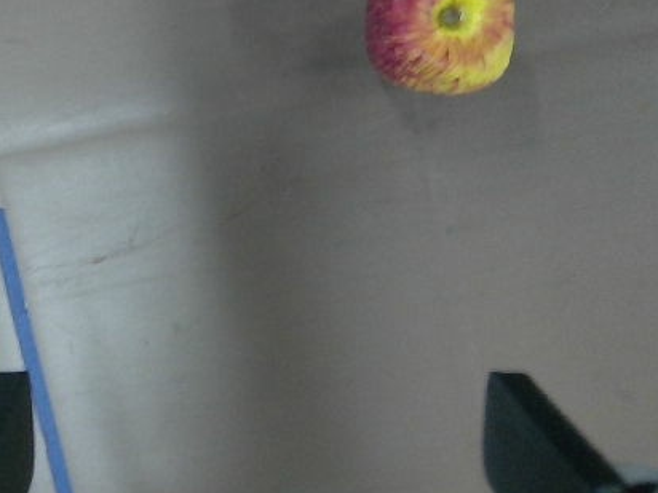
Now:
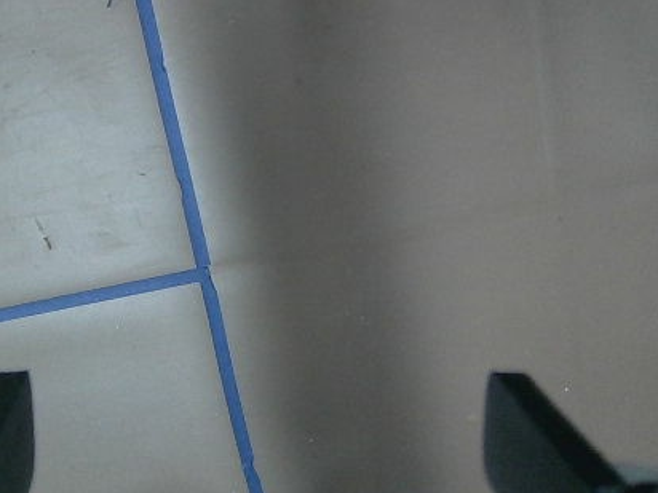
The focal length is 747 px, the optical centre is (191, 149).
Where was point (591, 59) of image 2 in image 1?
[511, 318]
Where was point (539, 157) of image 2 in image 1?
[453, 422]
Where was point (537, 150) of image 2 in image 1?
[451, 415]
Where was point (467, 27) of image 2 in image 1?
[366, 278]
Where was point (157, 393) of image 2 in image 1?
out of view
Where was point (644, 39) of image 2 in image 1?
[571, 297]
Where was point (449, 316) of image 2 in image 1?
out of view
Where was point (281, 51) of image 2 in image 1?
[156, 296]
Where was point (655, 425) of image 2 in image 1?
out of view
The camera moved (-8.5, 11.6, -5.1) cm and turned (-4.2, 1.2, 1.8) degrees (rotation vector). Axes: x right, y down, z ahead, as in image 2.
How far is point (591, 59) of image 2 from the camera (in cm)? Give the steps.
In image 1: (511, 318)
Lens distortion: small
Corrected for the turn = (511, 318) rotated by (4.2, -1.2, -1.8) degrees = (493, 250)
Parallax in y = 250 - 59 = 191 px
Pixels from centre = 250 - 149 = 101 px
Depth = (focal length * move down - pixels from centre * move ahead) / parallax = (747 * 11.6 - 101 * (-5.1)) / 191 = (8665.2 - (-515.1)) / 191 = 9180.3 / 191 = 48.1 cm
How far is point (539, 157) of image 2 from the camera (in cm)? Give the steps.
In image 1: (453, 422)
Lens distortion: small
Corrected for the turn = (453, 422) rotated by (4.2, -1.2, -1.8) degrees = (437, 352)
Parallax in y = 352 - 157 = 195 px
Pixels from centre = 352 - 149 = 203 px
Depth = (focal length * move down - pixels from centre * move ahead) / parallax = (747 * 11.6 - 203 * (-5.1)) / 195 = (8665.2 - (-1035.3)) / 195 = 9700.5 / 195 = 49.7 cm
